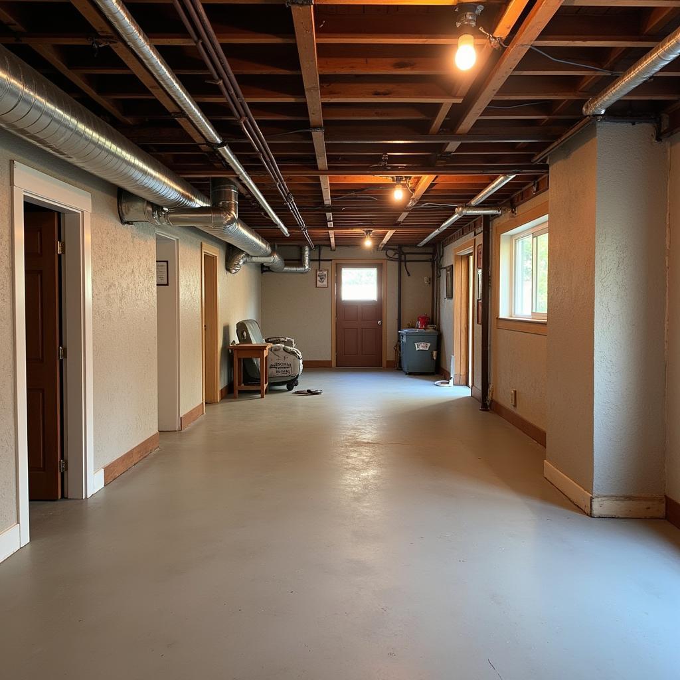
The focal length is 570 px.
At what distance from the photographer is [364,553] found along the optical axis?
2.91 m

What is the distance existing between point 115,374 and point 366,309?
776 centimetres

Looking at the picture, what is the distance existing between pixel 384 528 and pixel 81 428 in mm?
2086

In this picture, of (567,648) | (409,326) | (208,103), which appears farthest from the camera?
(409,326)

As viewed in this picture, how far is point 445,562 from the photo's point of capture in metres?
2.81

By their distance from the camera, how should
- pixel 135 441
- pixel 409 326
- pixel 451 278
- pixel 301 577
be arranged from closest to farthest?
pixel 301 577 → pixel 135 441 → pixel 451 278 → pixel 409 326

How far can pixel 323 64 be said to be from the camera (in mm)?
2732

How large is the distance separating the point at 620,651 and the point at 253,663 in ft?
4.40

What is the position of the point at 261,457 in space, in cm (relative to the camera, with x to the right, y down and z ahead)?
(-66, 100, 482)

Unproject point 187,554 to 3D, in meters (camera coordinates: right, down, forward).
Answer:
(-0.78, 1.10, 2.90)

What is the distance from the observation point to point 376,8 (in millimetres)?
2404

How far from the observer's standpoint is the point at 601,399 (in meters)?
3.41

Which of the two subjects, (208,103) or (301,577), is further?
(208,103)

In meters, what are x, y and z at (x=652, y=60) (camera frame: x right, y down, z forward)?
(1.32, -1.18, 2.38)

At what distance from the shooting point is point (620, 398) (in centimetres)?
340

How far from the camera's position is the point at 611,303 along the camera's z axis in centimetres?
340

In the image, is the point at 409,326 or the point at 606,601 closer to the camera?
the point at 606,601

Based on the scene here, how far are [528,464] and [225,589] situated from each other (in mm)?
2900

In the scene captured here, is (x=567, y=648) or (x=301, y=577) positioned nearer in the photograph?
(x=567, y=648)

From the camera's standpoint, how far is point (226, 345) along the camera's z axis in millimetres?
8078

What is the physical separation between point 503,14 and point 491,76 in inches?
21.1

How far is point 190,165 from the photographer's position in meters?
4.55

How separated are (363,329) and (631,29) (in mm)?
9286
